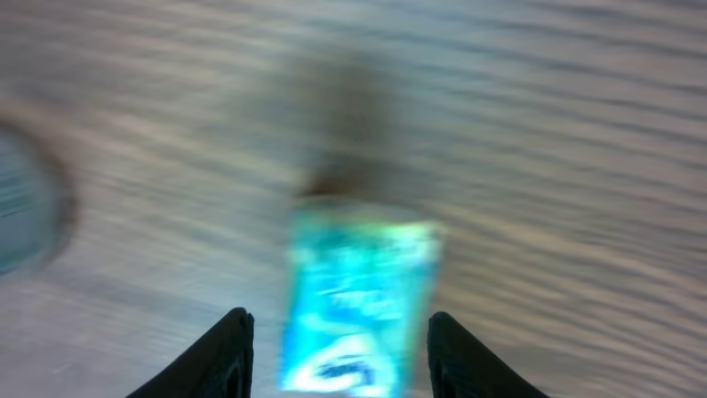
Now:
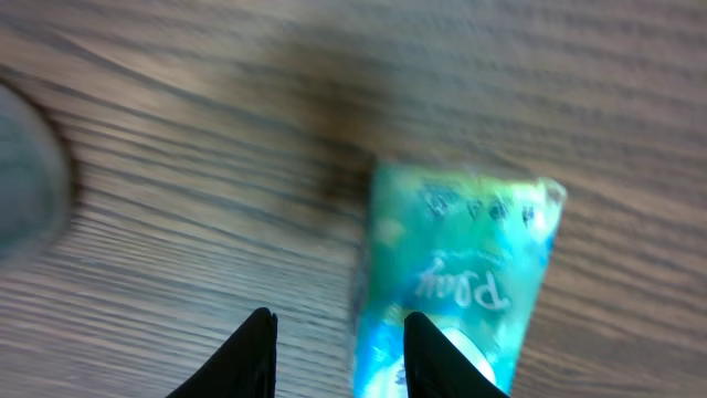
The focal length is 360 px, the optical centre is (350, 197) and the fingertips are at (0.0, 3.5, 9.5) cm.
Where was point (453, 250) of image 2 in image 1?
[359, 273]
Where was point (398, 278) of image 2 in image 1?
[317, 294]
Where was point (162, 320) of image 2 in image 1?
[139, 320]
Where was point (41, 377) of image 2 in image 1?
[39, 365]
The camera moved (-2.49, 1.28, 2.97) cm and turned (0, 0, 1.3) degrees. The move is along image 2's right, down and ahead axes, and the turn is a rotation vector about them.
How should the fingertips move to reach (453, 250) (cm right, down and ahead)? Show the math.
Same point in image 1: (359, 273)
Lens distortion: small
Without the rotation = (359, 273) rotated by (0, 0, -1.3) degrees = (361, 273)
Disparity in x = 361 - 453 = -92 px
Pixels from centre = 361 - 350 = 11 px
Depth = (focal length * move right - pixels from centre * move ahead) / disparity = (360 * (-2.49) - 11 * 2.97) / (-92) = (-896.4 - 32.67) / (-92) = -929.07 / (-92) = 10.1 cm
Right of the camera = (x - centre x) * depth / focal length = (453 - 350) * 10.1 / 360 = 2.9 cm
Down from the camera = (y - centre y) * depth / focal length = (250 - 197) * 10.1 / 360 = 1.5 cm
Offset = (right, down, depth) - fingertips = (2.9, 1.5, 10.1) - (0.0, 3.5, 9.5) = (2.9, -2.0, 0.6) cm
Between the fingers? maybe
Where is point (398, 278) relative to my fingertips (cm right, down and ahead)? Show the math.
Same point in image 1: (317, 294)
Lens distortion: small
Without the rotation = (317, 294) rotated by (0, 0, -1.3) degrees = (319, 295)
Disparity in x = 319 - 398 = -79 px
Pixels from centre = 319 - 350 = -31 px
Depth = (focal length * move right - pixels from centre * move ahead) / disparity = (360 * (-2.49) - (-31) * 2.97) / (-79) = (-896.4 - (-92.07)) / (-79) = -804.33 / (-79) = 10.2 cm
Right of the camera = (x - centre x) * depth / focal length = (398 - 350) * 10.2 / 360 = 1.4 cm
Down from the camera = (y - centre y) * depth / focal length = (278 - 197) * 10.2 / 360 = 2.3 cm
Offset = (right, down, depth) - fingertips = (1.4, 2.3, 10.2) - (0.0, 3.5, 9.5) = (1.4, -1.2, 0.7) cm
Between the fingers? maybe
